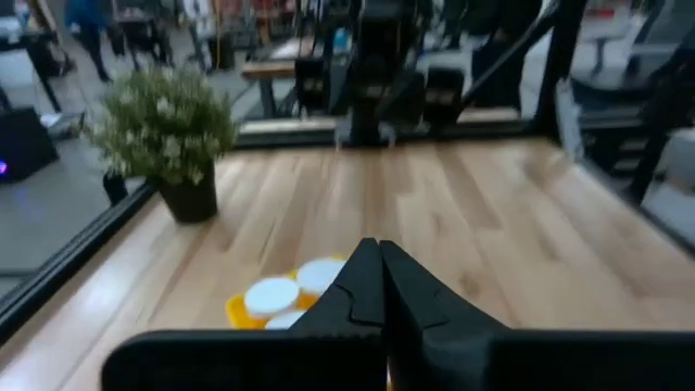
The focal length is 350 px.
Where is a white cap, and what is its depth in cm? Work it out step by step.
Position in the image: (272, 297)
Edge pixels: (246, 306), (297, 286)
Apparent size = √((297 − 246)² + (306 − 286)²) = 55 px
True size ≈ 4.3 cm
Distance = focal length × true size / apparent size = 350 × 4.3 / 55 = 27.4 cm
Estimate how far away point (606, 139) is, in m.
0.68
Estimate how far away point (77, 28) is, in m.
3.53
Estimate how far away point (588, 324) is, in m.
0.32
